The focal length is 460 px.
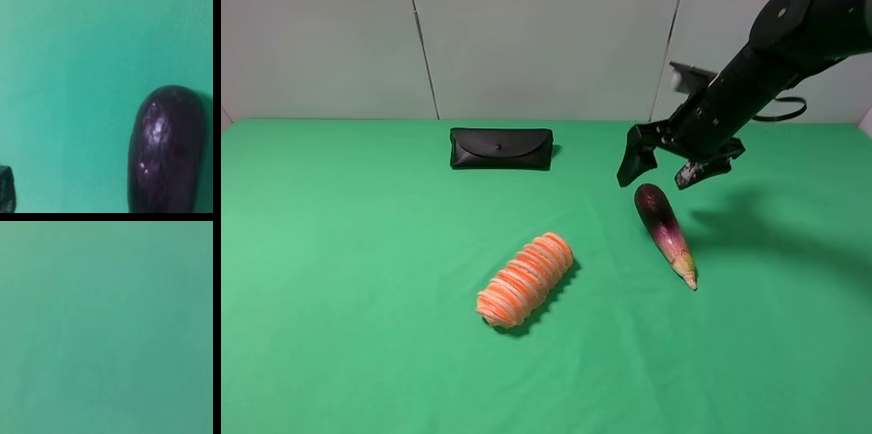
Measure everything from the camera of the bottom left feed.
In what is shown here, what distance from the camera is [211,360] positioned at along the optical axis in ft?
1.35

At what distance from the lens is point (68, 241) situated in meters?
0.48

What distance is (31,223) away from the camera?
489 mm

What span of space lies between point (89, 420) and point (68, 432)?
19 mm

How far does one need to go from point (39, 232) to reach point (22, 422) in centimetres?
20.7

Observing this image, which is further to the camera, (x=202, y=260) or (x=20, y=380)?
(x=202, y=260)

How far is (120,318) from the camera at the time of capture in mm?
430

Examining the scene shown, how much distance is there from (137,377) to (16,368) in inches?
4.12

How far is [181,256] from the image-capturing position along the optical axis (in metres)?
0.47

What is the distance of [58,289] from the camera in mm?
446

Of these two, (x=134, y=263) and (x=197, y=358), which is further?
(x=134, y=263)

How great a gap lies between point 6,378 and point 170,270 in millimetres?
192

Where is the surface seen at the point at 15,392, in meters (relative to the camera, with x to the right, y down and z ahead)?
(-0.075, 0.054, 0.387)

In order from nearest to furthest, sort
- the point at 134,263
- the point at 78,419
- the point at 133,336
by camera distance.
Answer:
the point at 78,419 < the point at 133,336 < the point at 134,263

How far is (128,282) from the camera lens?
0.45 m

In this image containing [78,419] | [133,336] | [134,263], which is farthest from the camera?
[134,263]

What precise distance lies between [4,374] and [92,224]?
19.2 centimetres

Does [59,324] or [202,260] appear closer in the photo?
[59,324]

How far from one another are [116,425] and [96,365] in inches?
2.22

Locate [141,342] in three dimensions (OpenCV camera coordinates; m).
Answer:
(0.031, 0.013, 0.418)

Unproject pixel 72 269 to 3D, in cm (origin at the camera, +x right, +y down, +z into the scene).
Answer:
(-3.3, -5.7, 45.9)

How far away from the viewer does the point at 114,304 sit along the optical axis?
439 mm

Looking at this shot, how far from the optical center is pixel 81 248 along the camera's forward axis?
474 millimetres
